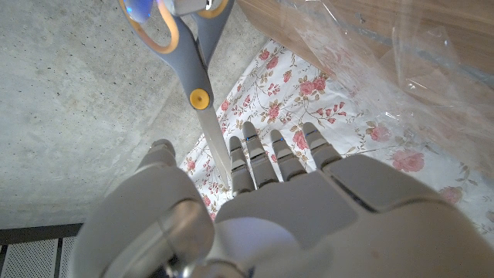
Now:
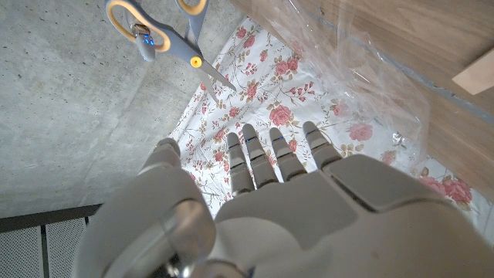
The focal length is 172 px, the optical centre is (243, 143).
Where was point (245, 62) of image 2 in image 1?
[268, 83]
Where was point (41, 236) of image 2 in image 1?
[57, 250]
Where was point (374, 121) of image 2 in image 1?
[426, 149]
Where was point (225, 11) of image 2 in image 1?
[248, 35]
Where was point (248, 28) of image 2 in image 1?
[271, 51]
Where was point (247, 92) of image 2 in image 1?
[269, 113]
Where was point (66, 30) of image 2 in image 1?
[102, 53]
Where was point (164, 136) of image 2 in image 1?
[183, 155]
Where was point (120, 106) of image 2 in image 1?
[144, 124]
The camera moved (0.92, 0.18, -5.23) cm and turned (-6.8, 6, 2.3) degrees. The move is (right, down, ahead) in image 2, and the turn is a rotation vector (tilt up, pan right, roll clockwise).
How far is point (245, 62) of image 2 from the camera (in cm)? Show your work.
Match in image 1: (268, 83)
Lens distortion: small, but non-square pixels can throw off triangulation
Depth ~ 81.4 cm
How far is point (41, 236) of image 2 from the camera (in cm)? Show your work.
Match in image 1: (57, 250)
Lens distortion: small, but non-square pixels can throw off triangulation
Depth ~ 99.9 cm
